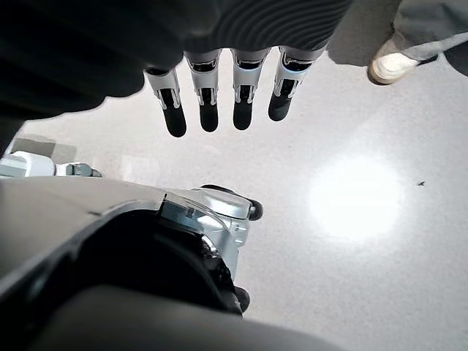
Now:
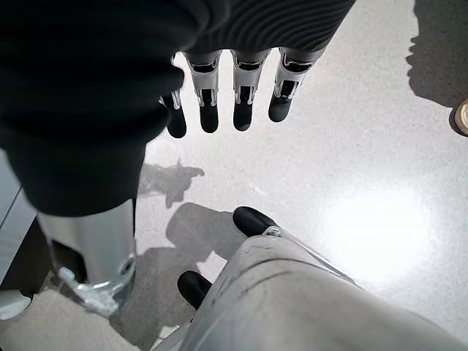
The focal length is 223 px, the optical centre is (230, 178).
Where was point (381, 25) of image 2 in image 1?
hidden
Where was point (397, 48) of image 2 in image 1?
hidden
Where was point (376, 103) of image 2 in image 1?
[308, 78]
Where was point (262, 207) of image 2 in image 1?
[240, 193]
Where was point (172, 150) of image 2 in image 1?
[143, 168]
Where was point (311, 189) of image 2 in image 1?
[277, 163]
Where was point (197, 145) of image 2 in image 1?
[166, 157]
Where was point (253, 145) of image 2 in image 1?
[217, 142]
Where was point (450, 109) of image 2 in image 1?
[366, 67]
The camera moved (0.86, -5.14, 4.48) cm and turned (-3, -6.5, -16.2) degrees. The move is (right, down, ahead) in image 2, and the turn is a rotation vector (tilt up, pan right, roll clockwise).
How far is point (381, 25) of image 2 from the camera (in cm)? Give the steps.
In image 1: hidden, so can't triangulate
Depth ≈ 61.4 cm
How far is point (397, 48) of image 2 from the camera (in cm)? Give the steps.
In image 1: hidden, so can't triangulate
Depth ≈ 58.9 cm
